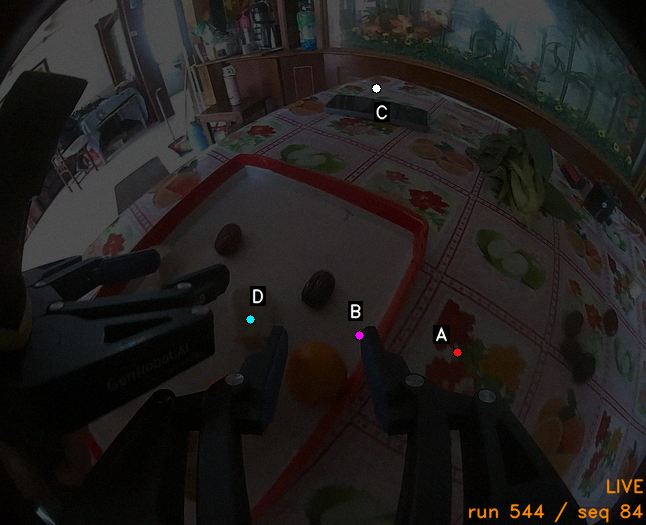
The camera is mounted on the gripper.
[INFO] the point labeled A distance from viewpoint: 14.6 cm.
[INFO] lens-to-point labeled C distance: 40.2 cm.
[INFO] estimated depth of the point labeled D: 13.9 cm.
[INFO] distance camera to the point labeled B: 15.6 cm.
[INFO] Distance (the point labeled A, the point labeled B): 7.1 cm.
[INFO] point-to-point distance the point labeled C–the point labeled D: 50.3 cm.
